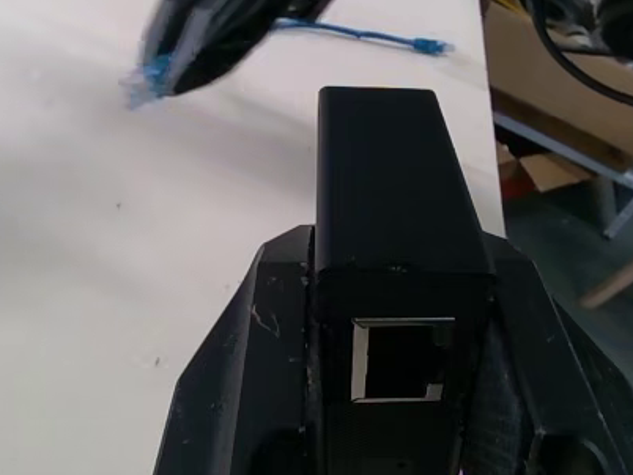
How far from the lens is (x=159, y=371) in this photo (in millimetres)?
236

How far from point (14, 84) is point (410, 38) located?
12.58 inches

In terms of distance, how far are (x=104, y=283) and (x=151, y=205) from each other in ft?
0.17

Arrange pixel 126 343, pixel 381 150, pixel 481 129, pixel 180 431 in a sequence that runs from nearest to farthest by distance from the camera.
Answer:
pixel 180 431, pixel 381 150, pixel 126 343, pixel 481 129

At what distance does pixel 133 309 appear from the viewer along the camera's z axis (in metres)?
0.25

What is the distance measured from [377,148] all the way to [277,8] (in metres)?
0.17

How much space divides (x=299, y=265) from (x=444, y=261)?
20mm

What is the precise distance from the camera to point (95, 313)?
9.55 inches

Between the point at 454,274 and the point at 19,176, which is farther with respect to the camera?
the point at 19,176

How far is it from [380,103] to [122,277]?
186 millimetres

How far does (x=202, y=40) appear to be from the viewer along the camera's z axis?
0.21 m

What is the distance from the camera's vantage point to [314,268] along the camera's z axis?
0.237 ft

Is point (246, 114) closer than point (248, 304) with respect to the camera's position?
No

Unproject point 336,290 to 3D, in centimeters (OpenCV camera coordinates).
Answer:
(0.2, 0.6, 6.8)

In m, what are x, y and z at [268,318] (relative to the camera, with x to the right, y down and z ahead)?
(-0.005, 0.009, 0.070)

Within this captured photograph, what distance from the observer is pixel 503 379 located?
6.5 cm

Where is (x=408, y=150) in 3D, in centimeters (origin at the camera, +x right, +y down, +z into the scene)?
(1.3, -1.2, 8.8)

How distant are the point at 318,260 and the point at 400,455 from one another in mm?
29

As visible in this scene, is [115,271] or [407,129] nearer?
[407,129]

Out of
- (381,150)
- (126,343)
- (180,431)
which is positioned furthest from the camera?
(126,343)

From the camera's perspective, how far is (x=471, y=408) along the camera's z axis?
0.250 ft

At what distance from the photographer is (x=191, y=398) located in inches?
2.55

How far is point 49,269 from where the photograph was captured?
9.77 inches
